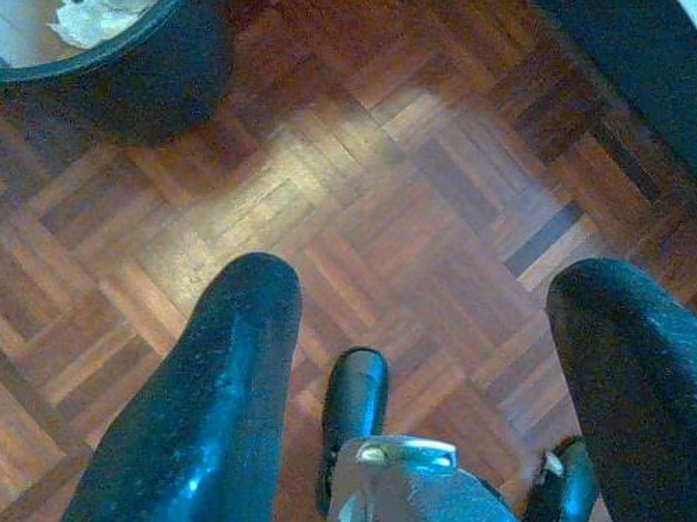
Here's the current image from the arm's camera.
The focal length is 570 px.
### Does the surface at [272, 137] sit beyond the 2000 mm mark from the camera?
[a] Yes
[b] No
[b] No

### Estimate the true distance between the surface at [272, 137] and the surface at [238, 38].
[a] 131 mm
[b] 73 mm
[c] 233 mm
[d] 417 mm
[a] 131 mm

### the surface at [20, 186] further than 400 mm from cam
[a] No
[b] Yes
[b] Yes

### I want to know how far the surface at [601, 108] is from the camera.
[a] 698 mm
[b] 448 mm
[a] 698 mm

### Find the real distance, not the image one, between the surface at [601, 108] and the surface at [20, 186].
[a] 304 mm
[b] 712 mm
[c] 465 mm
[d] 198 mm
[b] 712 mm

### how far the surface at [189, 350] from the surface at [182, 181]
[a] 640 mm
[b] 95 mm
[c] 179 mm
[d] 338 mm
[a] 640 mm

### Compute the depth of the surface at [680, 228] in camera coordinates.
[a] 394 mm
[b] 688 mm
[b] 688 mm

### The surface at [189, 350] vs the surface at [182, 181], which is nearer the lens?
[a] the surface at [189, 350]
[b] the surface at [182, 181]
[a] the surface at [189, 350]

